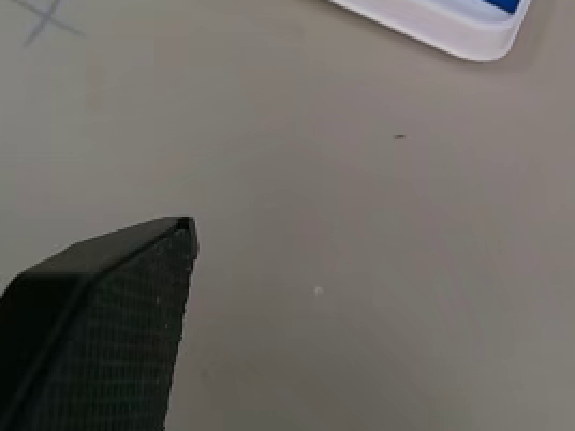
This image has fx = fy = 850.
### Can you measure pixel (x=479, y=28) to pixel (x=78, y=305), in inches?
9.1

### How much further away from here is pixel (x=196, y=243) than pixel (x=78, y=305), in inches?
1.3

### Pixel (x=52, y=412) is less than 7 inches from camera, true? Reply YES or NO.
YES

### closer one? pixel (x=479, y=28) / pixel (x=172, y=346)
pixel (x=172, y=346)

